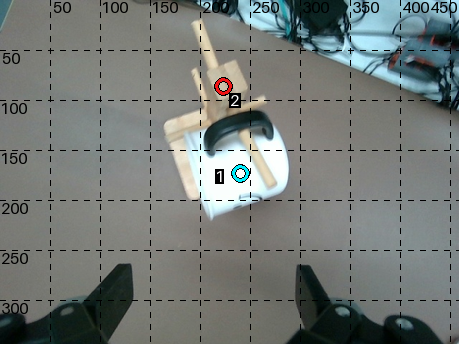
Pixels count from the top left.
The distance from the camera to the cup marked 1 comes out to 25.0 cm.
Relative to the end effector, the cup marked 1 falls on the right.
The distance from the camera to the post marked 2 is 21.3 cm.
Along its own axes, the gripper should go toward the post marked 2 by 0.4 cm to the right and 12.6 cm up.
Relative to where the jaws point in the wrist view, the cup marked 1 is 5.6 cm up.
